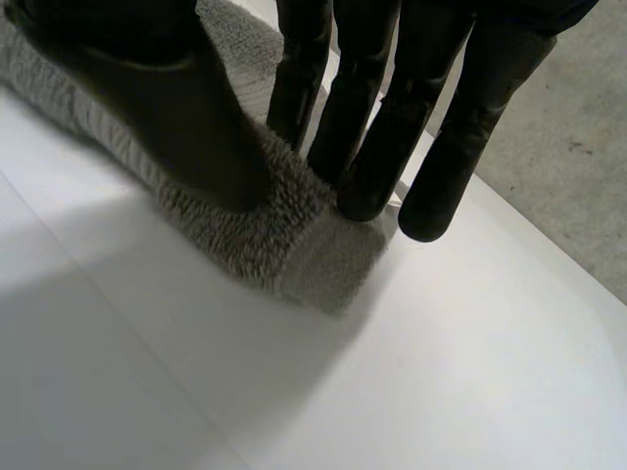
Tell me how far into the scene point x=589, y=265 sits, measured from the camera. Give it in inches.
20.4 inches
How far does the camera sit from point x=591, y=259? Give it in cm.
51.5 centimeters
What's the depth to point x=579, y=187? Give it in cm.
49.9 centimeters
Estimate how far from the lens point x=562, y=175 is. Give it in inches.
19.9 inches
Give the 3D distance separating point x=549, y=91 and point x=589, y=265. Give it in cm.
23.9 centimeters
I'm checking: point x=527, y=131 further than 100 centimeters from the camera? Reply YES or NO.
NO
